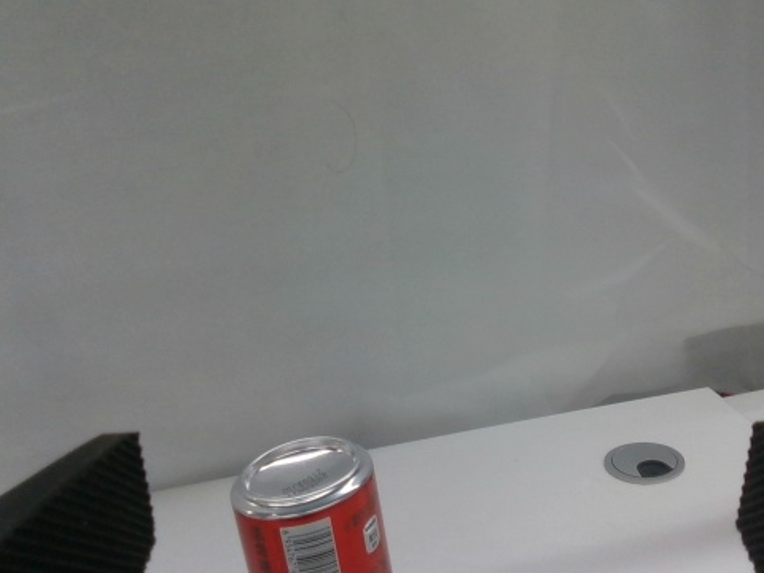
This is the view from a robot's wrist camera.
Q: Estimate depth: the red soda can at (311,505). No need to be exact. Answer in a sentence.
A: The red soda can at (311,505) is at a depth of 27 centimeters.
